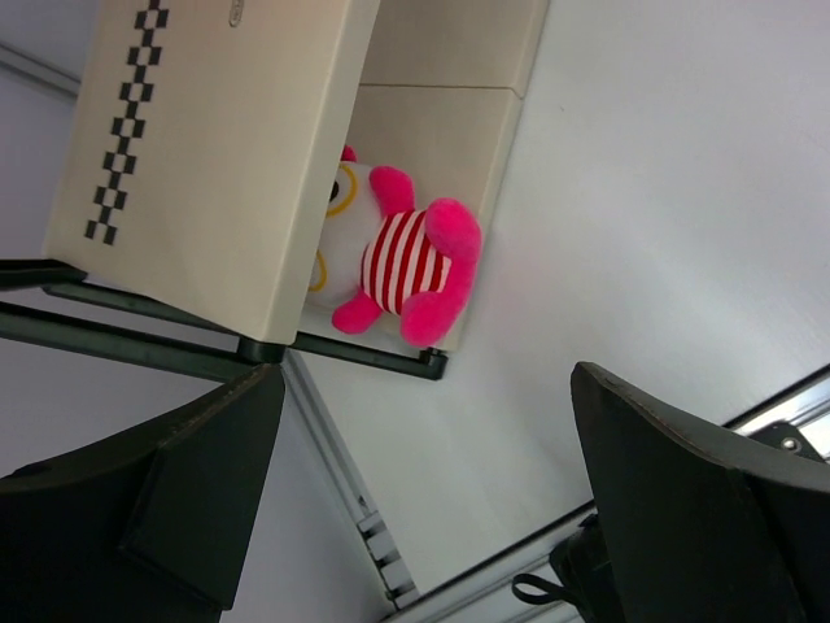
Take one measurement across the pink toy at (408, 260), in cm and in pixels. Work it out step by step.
Actual span ≈ 8.7 cm
Edge pixels: (364, 249), (473, 276)
Span in pixels = √((473 - 364)² + (276 - 249)²) = 112 px
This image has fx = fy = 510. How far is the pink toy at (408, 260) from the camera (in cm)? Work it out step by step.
Distance = focal length × actual span / span in pixels = 510 × 8.7 / 112 = 39.6 cm
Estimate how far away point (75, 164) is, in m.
0.359
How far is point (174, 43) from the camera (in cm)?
32.0
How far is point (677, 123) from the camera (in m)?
0.385
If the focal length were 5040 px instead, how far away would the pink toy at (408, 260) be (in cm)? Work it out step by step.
Distance = focal length × actual span / span in pixels = 5040 × 8.7 / 112 = 391.5 cm
